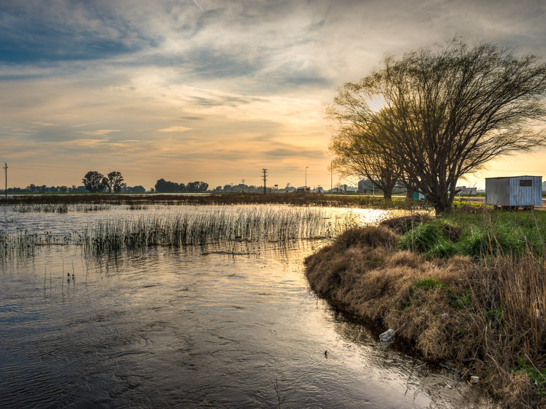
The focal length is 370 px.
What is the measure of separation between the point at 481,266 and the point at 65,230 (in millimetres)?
26266

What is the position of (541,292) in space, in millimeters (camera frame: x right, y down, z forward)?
(4237, 1393, 5689)

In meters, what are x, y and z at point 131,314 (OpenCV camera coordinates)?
(-3.58, 2.80, 9.51)

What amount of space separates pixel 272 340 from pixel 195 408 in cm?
262

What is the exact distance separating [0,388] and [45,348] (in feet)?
4.68

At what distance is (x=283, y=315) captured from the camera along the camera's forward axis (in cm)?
941

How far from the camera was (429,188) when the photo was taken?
72.8 ft

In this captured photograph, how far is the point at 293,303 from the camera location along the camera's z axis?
34.0ft

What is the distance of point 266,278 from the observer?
43.1ft

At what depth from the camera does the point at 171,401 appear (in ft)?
18.6

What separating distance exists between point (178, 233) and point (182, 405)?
16870mm

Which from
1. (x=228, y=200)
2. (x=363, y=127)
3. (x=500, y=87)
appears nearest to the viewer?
(x=500, y=87)

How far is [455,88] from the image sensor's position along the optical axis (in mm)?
20637

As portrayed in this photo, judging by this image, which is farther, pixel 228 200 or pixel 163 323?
pixel 228 200

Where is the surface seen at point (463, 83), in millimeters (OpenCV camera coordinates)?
(10698, -6779, 20360)

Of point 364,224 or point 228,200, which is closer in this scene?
point 364,224

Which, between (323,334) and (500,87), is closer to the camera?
(323,334)

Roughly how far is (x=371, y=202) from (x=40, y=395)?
41.5 metres

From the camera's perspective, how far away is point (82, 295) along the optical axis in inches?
444

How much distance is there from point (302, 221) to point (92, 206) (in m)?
36.5

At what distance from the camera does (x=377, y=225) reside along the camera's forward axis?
1561 centimetres

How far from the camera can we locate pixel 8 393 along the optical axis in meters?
5.99

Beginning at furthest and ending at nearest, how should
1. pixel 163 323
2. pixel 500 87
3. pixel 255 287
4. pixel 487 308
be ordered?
pixel 500 87 > pixel 255 287 > pixel 163 323 > pixel 487 308
